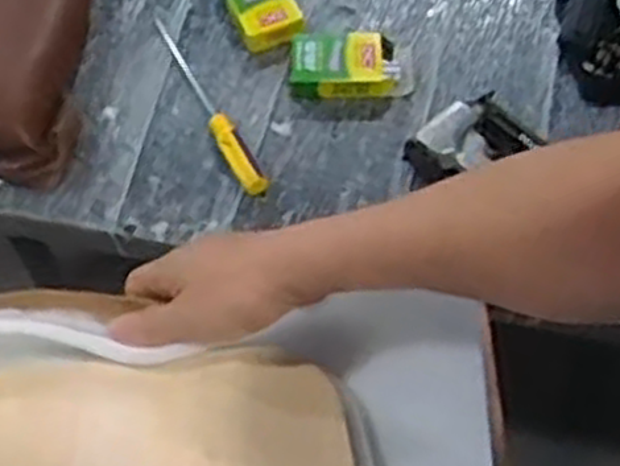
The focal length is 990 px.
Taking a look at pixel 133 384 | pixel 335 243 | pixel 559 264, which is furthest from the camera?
pixel 133 384

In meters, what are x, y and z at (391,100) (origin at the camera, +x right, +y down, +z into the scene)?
(0.098, -0.160, 1.195)

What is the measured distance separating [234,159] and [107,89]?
7.81 inches

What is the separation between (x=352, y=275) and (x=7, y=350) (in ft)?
0.744

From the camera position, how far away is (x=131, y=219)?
44.69 inches

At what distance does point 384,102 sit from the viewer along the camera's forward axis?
119.5 cm

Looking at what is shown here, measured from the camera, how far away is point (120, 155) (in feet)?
3.853

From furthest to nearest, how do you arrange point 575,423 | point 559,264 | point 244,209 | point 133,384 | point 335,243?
point 575,423 > point 244,209 > point 133,384 > point 335,243 > point 559,264

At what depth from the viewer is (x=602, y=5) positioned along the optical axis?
1.239 metres

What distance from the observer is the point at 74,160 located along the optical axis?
3.841 ft

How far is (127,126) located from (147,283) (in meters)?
0.580

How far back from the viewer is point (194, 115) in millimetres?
1204

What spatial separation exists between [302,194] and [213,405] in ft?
1.788

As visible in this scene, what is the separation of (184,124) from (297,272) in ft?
2.144

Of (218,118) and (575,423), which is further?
(575,423)

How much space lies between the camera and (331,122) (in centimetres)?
119.4

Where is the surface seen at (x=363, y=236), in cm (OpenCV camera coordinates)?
(3.0, 0.2, 55.2)

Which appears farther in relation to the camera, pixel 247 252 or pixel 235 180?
pixel 235 180

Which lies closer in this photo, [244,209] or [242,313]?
[242,313]

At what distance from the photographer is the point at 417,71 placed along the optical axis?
1.208 m

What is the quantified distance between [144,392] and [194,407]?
0.033 m

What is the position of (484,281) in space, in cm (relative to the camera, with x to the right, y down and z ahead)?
(9.5, 2.7, 53.7)

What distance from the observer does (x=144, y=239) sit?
1.134m
